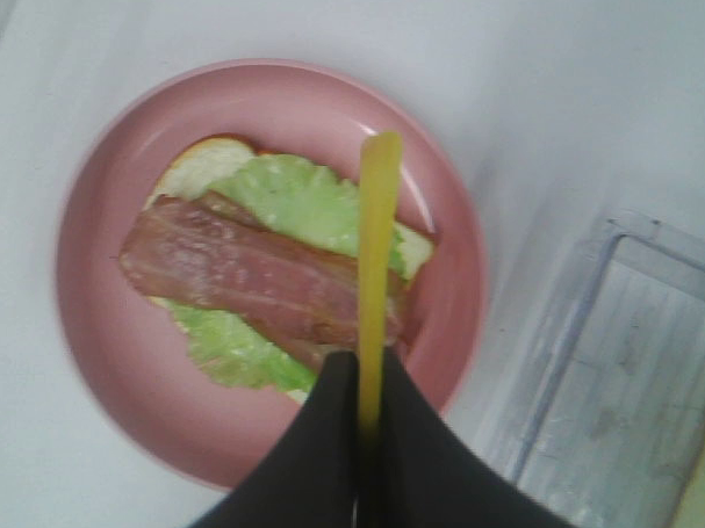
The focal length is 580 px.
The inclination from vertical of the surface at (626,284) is 88°.
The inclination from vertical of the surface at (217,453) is 37°.
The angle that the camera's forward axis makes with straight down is 4°.
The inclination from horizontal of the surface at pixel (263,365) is 8°.
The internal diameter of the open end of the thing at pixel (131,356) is 7.5 inches.
